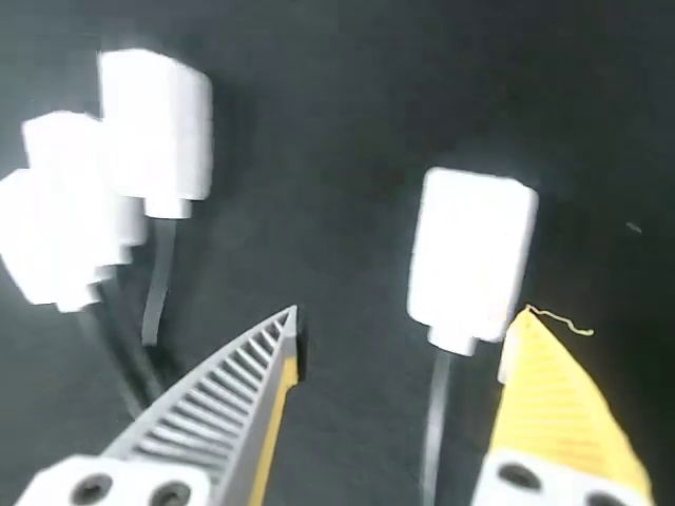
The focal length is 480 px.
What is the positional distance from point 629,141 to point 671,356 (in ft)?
0.24

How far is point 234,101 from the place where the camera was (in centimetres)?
19.4

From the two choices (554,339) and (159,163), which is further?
(159,163)

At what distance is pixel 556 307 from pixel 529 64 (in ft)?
0.28

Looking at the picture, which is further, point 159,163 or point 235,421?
point 159,163

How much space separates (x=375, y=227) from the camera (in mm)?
180

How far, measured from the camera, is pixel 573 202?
165 millimetres

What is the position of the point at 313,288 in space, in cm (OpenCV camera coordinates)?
(-0.5, 1.6, 18.4)

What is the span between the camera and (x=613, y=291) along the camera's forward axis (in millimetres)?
161

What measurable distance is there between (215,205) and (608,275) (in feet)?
0.48

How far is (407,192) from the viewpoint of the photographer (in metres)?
0.18

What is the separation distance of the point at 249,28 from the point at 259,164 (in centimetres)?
5.5

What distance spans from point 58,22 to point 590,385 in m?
0.24

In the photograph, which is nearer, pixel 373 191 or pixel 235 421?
pixel 235 421

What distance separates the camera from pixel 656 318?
0.16 meters

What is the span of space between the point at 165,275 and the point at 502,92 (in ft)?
0.48

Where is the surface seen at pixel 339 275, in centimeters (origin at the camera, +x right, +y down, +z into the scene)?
(0.5, 1.1, 18.2)

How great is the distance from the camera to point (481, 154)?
17.2 centimetres

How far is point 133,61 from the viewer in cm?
16.3

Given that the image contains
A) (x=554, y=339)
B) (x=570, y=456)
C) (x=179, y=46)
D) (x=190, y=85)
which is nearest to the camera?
(x=570, y=456)

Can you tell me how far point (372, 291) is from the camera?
0.588 ft

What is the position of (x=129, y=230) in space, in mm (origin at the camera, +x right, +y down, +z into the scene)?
(-79, -7, 194)

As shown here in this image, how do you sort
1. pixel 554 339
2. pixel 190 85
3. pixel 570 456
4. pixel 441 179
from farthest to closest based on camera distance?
pixel 190 85 → pixel 441 179 → pixel 554 339 → pixel 570 456
